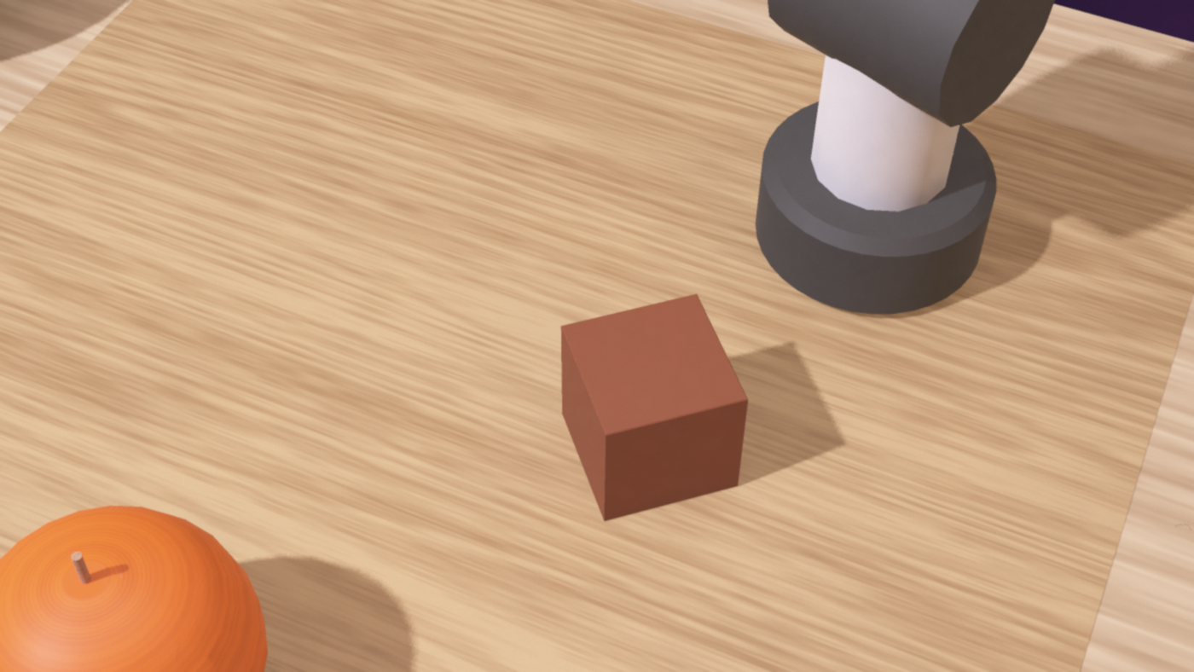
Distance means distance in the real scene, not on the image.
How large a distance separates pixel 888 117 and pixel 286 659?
0.234 meters

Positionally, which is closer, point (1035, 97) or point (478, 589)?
point (478, 589)

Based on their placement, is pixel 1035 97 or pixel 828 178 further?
pixel 1035 97

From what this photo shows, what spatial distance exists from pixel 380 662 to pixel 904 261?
0.660ft

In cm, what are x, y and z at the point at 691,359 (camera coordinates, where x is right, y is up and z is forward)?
(2.7, -0.7, 48.4)

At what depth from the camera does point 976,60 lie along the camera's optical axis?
477 millimetres

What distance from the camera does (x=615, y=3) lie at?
2.150 ft

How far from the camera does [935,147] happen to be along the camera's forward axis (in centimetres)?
51.7

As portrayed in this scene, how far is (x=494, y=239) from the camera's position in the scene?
0.573 metres

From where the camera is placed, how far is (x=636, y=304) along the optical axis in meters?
0.554

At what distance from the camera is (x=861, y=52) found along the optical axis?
484mm

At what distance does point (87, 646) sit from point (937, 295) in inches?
11.32

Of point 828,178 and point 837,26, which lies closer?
point 837,26

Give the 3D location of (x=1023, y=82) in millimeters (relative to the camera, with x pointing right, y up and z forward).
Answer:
(157, 94, 628)

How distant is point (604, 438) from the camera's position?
469mm

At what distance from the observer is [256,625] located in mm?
425

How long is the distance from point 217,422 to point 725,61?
0.237 meters
